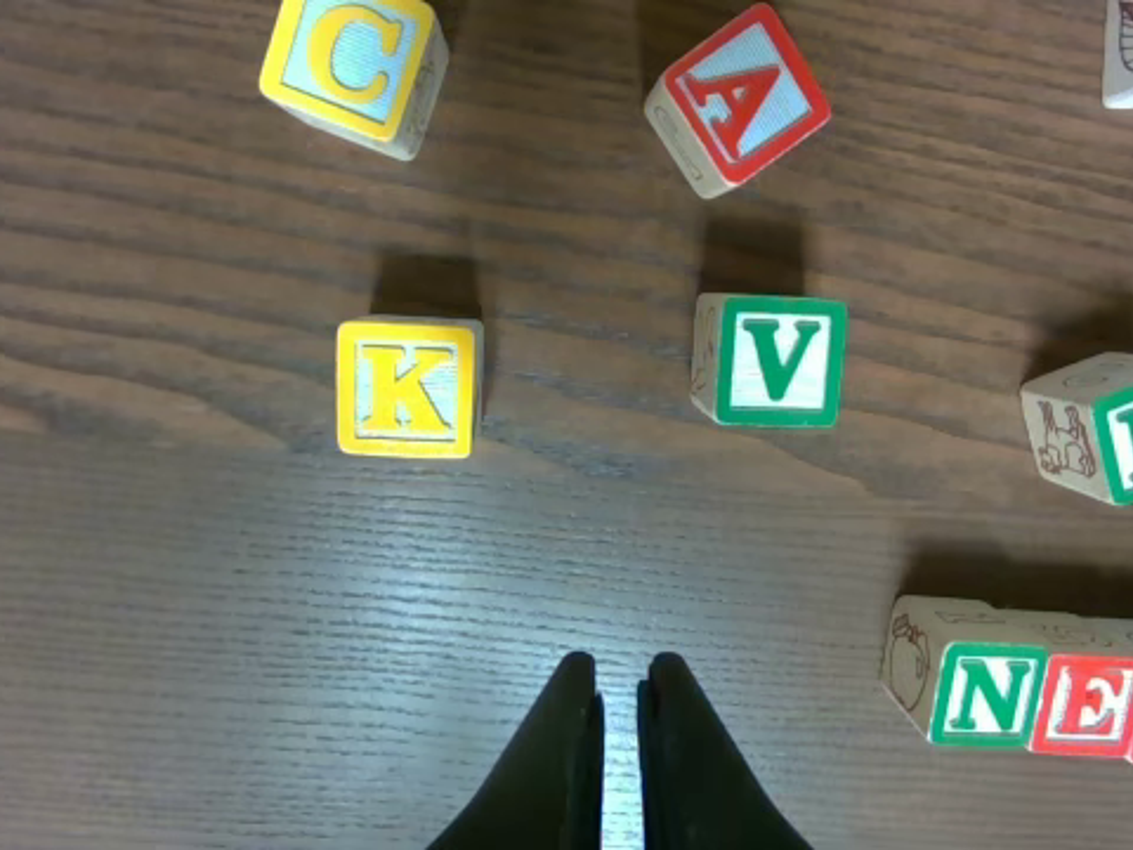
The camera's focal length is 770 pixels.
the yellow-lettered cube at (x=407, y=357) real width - 3.1 centimeters
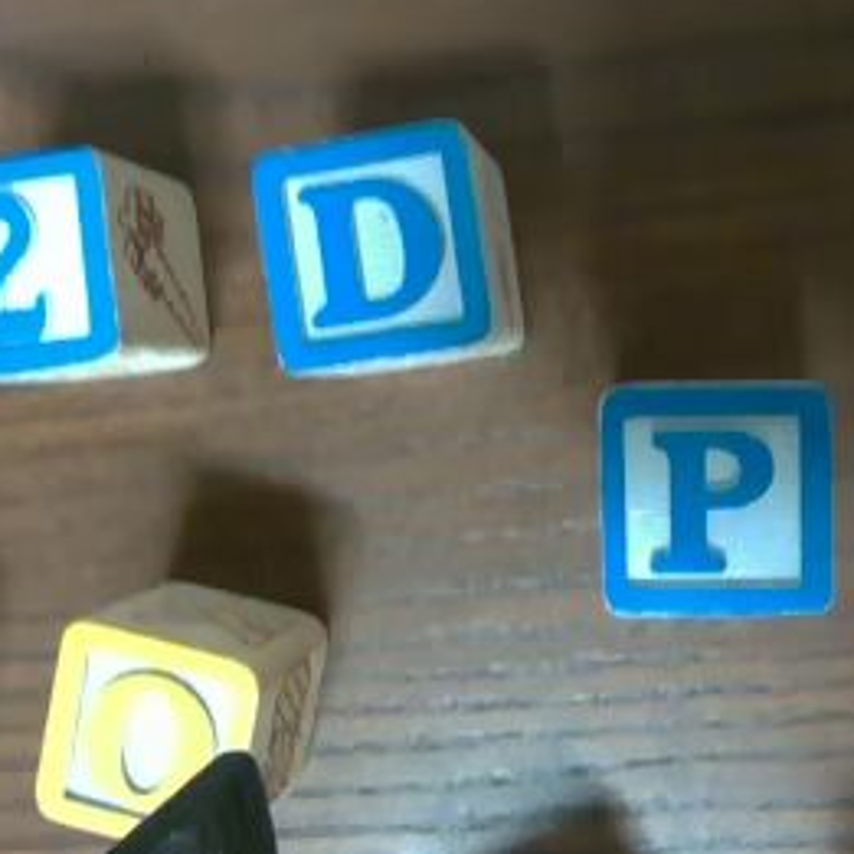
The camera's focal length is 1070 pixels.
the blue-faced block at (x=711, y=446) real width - 2.9 centimeters
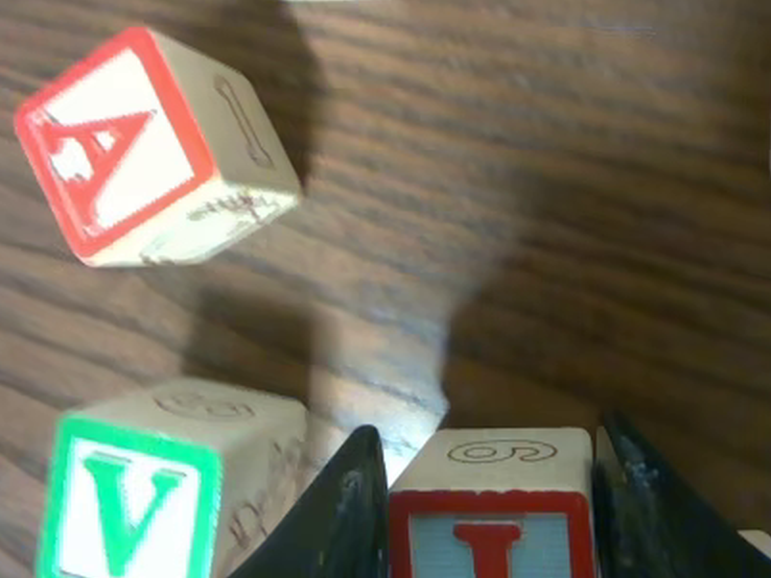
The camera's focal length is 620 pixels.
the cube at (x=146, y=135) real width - 4.0 centimeters
